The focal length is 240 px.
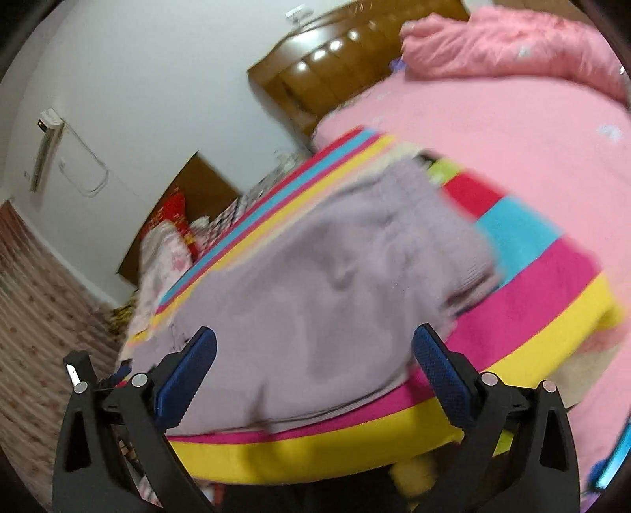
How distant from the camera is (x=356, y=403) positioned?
0.15 meters

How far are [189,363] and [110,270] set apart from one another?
8.765 ft

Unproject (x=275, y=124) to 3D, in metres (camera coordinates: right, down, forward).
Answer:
(-0.272, -0.890, 1.388)

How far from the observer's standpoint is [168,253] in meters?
1.26

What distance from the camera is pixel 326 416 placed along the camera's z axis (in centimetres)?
15.7

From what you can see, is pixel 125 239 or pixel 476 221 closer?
pixel 476 221

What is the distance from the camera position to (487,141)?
32.5 centimetres

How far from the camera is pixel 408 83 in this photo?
31.35 inches

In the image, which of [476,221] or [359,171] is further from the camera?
[359,171]

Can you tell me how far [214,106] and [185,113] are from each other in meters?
0.20

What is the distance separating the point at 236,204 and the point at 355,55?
47.93 inches

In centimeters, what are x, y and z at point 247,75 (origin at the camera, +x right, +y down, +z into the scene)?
(-43.1, -116.5, 114.4)

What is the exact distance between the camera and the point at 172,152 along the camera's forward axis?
135.5cm

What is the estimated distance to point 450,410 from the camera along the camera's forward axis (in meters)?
0.07

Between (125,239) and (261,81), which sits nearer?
(261,81)

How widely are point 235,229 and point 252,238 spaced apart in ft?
0.48

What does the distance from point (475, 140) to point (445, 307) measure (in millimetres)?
396

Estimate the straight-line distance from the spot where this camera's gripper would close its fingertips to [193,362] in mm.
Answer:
68

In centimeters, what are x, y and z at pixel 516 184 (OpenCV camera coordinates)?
(26.9, -10.5, 23.5)

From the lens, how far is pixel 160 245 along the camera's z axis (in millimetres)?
1310

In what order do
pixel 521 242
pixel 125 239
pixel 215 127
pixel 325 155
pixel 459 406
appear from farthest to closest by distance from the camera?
pixel 125 239 > pixel 215 127 > pixel 325 155 > pixel 521 242 > pixel 459 406

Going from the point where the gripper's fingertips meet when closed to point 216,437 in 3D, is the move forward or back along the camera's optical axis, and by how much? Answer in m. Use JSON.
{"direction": "forward", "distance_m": 0.078}

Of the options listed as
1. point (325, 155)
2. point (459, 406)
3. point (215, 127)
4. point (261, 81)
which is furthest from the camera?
point (215, 127)

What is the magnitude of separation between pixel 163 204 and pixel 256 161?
771mm

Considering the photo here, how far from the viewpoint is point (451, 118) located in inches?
17.67

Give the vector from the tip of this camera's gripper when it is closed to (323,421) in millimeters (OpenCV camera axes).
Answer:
(4, 85, 30)

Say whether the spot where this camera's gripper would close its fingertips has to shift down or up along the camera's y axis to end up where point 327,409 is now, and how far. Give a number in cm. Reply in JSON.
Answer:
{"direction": "down", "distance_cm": 7.0}
